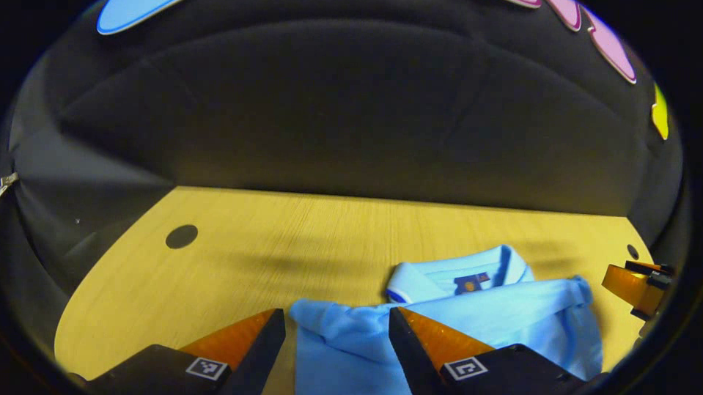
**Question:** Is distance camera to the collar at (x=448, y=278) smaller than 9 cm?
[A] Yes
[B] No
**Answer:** [B] No

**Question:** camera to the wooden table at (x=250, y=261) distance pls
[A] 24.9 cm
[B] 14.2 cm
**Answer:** [A] 24.9 cm

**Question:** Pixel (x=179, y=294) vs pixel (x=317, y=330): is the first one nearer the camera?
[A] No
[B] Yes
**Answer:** [A] No

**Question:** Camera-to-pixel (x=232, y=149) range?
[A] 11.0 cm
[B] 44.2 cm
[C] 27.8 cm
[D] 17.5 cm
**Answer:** [C] 27.8 cm

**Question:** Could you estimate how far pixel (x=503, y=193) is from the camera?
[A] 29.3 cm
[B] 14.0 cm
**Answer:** [A] 29.3 cm

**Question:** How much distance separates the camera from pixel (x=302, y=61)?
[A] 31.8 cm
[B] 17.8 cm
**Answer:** [B] 17.8 cm

